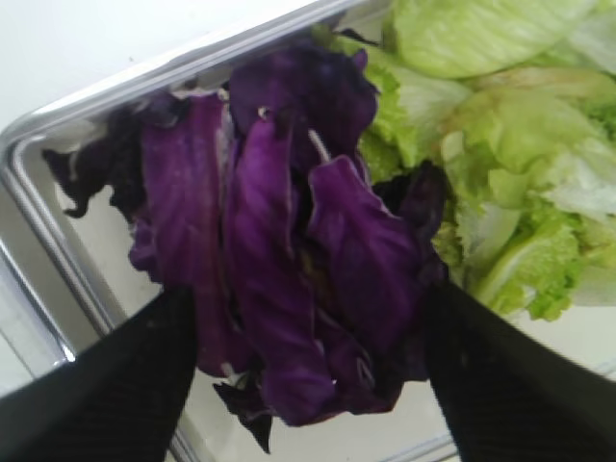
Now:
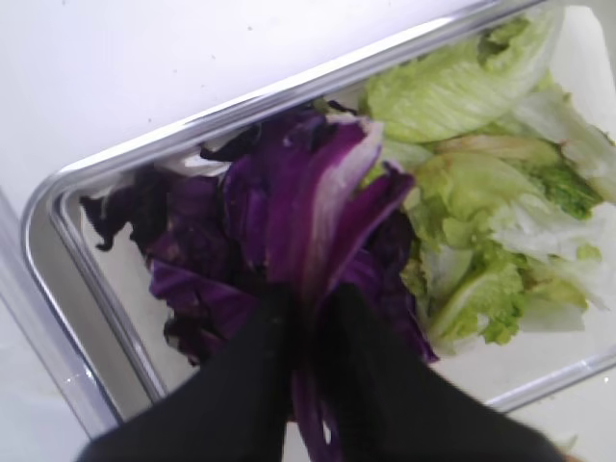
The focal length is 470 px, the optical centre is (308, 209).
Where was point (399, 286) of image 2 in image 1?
[431, 254]
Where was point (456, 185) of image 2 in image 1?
[507, 128]
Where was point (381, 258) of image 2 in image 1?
[410, 222]
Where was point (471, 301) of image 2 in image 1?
[517, 271]
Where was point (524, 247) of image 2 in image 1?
[579, 206]
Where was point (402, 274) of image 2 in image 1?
[434, 241]
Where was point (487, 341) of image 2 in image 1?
[533, 317]
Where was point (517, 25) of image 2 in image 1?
out of view
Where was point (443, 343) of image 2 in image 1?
hidden
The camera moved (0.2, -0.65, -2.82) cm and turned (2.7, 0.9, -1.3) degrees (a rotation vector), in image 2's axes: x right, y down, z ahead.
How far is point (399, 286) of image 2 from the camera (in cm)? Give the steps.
Same point in image 1: (431, 254)
Lens distortion: small
Without the rotation = (431, 254) rotated by (-2.7, -0.9, 1.3) degrees = (423, 279)
Disparity in x = 423 - 399 = 24 px
Pixels from centre = 423 - 308 = 115 px
Depth = (focal length · move right - pixels from centre · move ahead) / disparity = (470 · 0.2 - 115 · (-2.82)) / 24 = (94 - (-324.3)) / 24 = 418.3 / 24 = 17.4 cm
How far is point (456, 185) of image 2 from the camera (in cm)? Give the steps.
Same point in image 1: (507, 128)
Lens distortion: small
Without the rotation = (507, 128) rotated by (-2.7, -0.9, 1.3) degrees = (499, 155)
Disparity in x = 499 - 456 = 43 px
Pixels from centre = 499 - 308 = 191 px
Depth = (focal length · move right - pixels from centre · move ahead) / disparity = (470 · 0.2 - 191 · (-2.82)) / 43 = (94 - (-538.62)) / 43 = 632.62 / 43 = 14.7 cm
